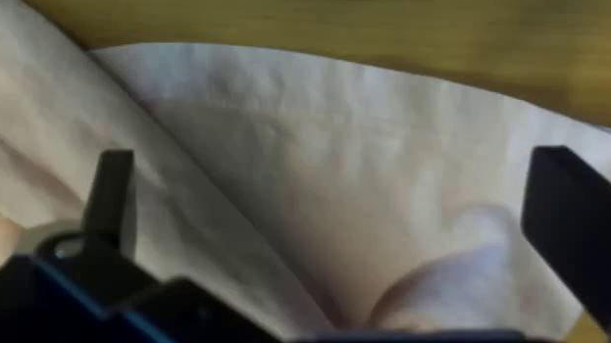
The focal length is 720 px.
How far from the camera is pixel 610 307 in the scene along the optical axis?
143 millimetres

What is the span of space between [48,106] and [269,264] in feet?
0.232

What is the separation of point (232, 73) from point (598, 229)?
0.101 m

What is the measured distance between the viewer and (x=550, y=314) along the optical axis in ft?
0.736

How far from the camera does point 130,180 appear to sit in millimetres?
141

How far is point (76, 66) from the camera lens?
17.4 centimetres

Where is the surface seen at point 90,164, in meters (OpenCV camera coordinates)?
(-0.054, -0.002, 0.177)

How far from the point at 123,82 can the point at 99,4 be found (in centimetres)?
2.4

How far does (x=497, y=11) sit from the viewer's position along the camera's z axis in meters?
0.204

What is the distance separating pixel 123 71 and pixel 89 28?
0.052 feet

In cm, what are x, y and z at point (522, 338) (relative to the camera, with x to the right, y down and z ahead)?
(2.9, 2.2, 10.4)

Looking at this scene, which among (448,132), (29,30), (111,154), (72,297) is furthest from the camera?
(448,132)

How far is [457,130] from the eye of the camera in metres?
0.210

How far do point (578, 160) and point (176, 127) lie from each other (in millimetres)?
101

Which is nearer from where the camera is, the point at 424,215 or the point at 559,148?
the point at 559,148

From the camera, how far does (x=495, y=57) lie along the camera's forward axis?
0.208 meters

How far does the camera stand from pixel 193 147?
7.90 inches

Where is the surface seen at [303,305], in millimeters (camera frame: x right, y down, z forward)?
(-1, 35, 196)

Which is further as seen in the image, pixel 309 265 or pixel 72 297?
pixel 309 265

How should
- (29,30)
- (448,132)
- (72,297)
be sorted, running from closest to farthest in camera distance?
(72,297) → (29,30) → (448,132)

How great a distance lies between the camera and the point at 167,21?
0.199 meters

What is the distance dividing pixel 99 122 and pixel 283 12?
0.202 feet

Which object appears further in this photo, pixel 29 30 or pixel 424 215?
pixel 424 215
